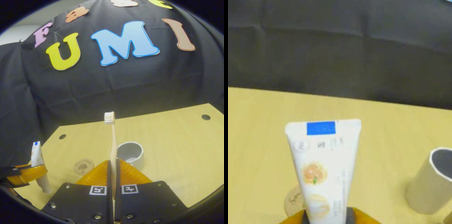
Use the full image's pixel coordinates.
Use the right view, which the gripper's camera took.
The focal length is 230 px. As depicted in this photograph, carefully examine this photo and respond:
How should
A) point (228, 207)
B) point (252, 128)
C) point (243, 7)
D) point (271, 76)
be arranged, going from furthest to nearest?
point (271, 76)
point (243, 7)
point (252, 128)
point (228, 207)

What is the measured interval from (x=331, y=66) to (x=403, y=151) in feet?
1.30

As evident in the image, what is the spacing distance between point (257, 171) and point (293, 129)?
323 millimetres

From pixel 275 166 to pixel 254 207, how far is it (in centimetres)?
11.1

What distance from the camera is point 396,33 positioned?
671 millimetres

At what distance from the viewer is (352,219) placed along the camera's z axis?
0.12 meters

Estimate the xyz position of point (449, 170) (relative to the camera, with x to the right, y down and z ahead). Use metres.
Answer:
(0.197, 0.116, 0.352)

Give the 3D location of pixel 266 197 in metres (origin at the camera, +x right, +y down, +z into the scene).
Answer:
(-0.121, 0.163, 0.332)

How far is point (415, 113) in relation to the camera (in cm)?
69.4

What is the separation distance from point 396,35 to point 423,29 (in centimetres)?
10.2

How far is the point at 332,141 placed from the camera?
10.8cm

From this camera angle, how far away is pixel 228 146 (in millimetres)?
424

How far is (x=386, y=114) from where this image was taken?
66.1cm

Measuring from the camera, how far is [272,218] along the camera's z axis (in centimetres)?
29.7

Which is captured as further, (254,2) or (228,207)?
(254,2)

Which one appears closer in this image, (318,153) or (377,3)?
(318,153)

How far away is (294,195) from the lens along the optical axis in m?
0.35
